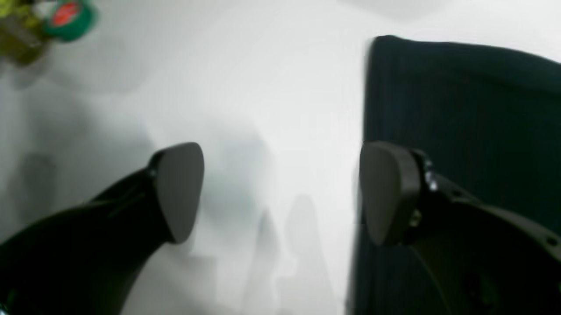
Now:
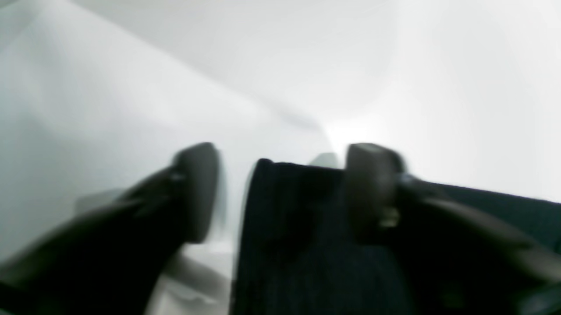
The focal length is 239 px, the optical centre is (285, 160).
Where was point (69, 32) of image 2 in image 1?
out of view
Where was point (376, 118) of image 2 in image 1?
[467, 22]
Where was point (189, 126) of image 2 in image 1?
[349, 30]
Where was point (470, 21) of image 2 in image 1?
out of view
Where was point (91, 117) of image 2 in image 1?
[298, 28]
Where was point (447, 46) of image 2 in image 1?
out of view
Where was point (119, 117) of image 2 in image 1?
[312, 28]
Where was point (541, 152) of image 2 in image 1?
out of view
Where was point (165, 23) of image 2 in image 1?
out of view
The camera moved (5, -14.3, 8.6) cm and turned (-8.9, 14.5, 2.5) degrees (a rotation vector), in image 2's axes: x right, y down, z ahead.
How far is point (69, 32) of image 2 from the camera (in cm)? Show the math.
In image 1: out of view, so can't triangulate
Depth: about 12.2 cm
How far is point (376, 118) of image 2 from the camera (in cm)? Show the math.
In image 1: (467, 22)
Lens distortion: small
Without the rotation = (467, 22) rotated by (8.9, -14.5, -2.5) degrees = (392, -14)
Parallax in y = -14 - 118 = -132 px
Pixels from centre = -14 - 160 = -174 px
Depth = (focal length * move down - pixels from centre * move ahead) / parallax = (239 * (-14.3) - (-174) * 8.6) / (-132) = (-3417.7 - (-1496.4)) / (-132) = -1921.3 / (-132) = 14.6 cm
